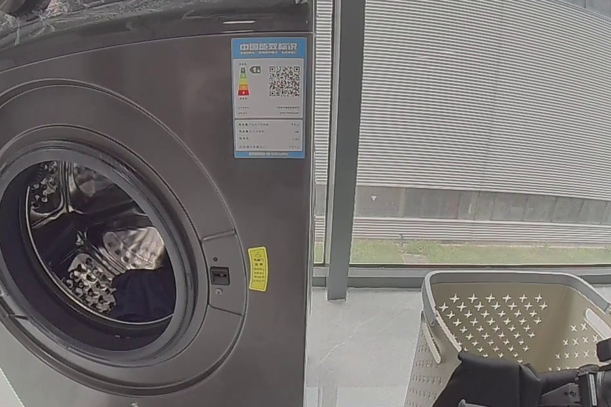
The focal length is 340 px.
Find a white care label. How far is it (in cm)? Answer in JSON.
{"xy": [270, 67], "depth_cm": 27.6}
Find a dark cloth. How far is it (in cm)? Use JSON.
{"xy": [509, 387], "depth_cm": 38.0}
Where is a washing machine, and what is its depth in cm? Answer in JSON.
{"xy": [109, 103], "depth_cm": 29.8}
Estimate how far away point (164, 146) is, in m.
0.317
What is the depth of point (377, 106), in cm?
101.6
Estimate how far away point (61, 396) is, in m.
0.510
